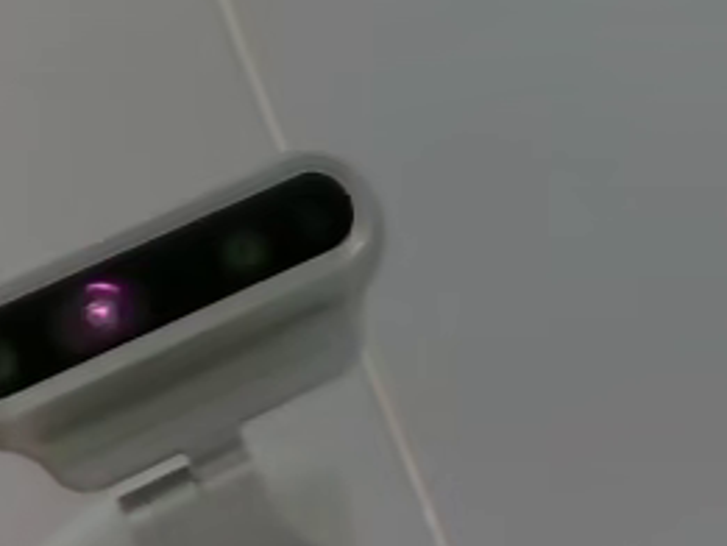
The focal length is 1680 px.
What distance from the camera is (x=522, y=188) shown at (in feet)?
2.415

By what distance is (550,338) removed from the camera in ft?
2.433

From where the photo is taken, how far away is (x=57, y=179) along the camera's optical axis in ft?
2.399

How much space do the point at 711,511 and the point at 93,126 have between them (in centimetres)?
31.7

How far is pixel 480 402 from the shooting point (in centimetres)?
74.3

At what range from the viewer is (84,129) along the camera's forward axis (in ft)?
2.394

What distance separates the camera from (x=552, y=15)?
0.731 metres

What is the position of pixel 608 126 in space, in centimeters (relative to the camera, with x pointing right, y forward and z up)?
(10.7, 73.5, 6.5)

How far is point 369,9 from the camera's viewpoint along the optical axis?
2.392 feet

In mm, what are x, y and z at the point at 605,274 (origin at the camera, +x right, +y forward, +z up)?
(107, 740, -1)

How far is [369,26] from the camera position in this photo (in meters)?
0.730

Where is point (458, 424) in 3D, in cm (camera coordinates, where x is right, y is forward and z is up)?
(4.1, 74.4, -6.7)

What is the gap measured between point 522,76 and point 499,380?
0.439ft

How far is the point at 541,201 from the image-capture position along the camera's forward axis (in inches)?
29.01
